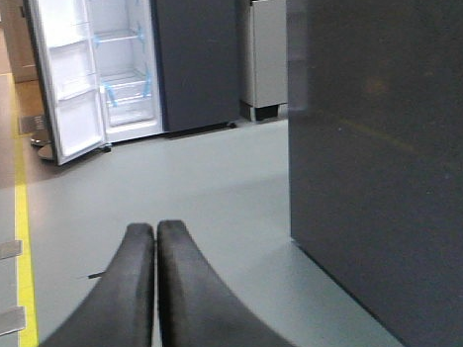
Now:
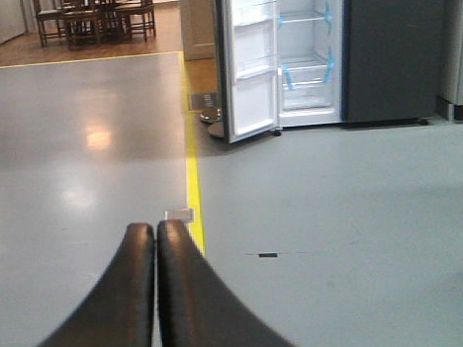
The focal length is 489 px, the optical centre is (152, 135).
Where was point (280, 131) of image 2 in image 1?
[110, 147]
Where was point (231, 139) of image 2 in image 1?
[61, 161]
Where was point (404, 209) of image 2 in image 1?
[217, 208]
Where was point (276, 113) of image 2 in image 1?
[103, 130]
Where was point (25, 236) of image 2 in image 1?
out of view
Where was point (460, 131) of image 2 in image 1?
[261, 131]
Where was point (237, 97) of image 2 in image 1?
[62, 118]
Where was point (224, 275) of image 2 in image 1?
[53, 306]
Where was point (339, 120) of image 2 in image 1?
[162, 130]
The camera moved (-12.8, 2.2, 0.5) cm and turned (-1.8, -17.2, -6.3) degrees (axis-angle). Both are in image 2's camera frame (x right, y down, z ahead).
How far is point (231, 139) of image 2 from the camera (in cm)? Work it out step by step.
In image 1: (61, 161)
Lens distortion: small
Corrected for the turn = (61, 161) rotated by (1.8, 17.2, 6.3) degrees = (207, 143)
Parallax in x = 207 − 231 = -24 px
Pixels from centre = 207 − 152 = 55 px
Depth = (focal length × move right − pixels from centre × move ahead) ÷ parallax = (489 × (-12.8) − 55 × 0.5) ÷ (-24) = (-6259.2 − 27.5) ÷ (-24) = -6286.7 ÷ (-24) = 261.9 cm
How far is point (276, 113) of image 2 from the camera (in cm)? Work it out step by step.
In image 1: (103, 130)
Lens distortion: small
Corrected for the turn = (103, 130) rotated by (1.8, 17.2, 6.3) degrees = (253, 117)
Parallax in x = 253 − 276 = -23 px
Pixels from centre = 253 − 152 = 101 px
Depth = (focal length × move right − pixels from centre × move ahead) ÷ parallax = (489 × (-12.8) − 101 × 0.5) ÷ (-23) = (-6259.2 − 50.5) ÷ (-23) = -6309.7 ÷ (-23) = 274.3 cm
